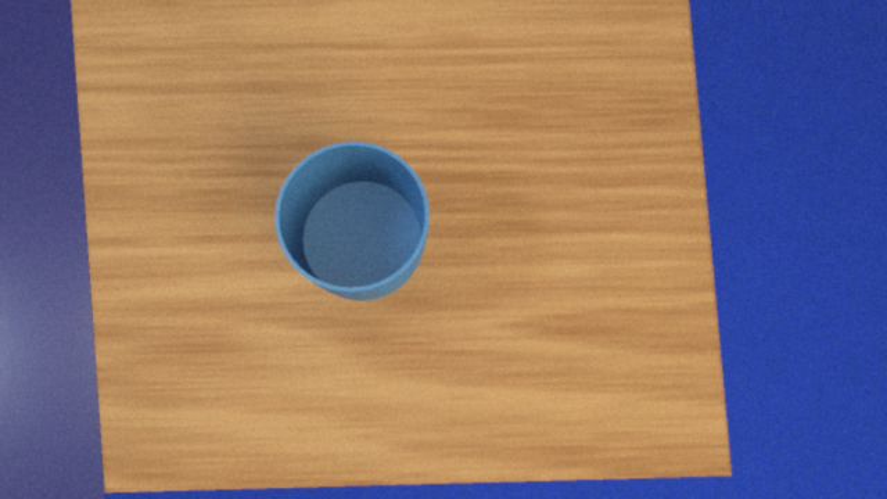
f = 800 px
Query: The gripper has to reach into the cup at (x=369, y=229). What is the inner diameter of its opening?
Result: about 2.3 inches
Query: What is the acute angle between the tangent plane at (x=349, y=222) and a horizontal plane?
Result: about 0°
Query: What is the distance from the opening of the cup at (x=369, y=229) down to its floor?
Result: about 1.8 inches
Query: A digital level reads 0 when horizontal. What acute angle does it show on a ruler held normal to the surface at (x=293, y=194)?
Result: about 3°
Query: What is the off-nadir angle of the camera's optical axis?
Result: about 11°
